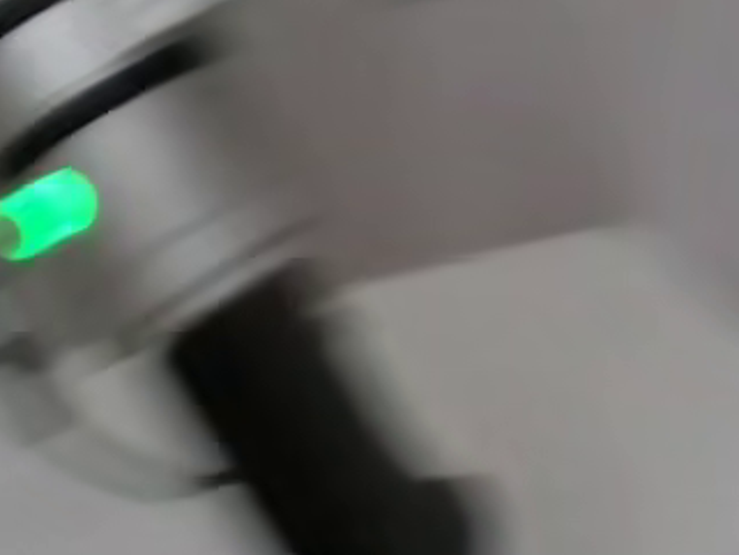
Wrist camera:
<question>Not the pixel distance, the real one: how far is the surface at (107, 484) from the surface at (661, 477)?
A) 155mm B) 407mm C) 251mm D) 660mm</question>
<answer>C</answer>
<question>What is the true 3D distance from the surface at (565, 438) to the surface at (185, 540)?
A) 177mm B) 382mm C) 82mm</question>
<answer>A</answer>
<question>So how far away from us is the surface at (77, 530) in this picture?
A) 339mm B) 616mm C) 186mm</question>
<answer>B</answer>
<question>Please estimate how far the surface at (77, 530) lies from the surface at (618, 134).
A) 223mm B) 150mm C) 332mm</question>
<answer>C</answer>
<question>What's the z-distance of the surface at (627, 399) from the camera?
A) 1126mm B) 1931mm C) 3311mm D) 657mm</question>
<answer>D</answer>
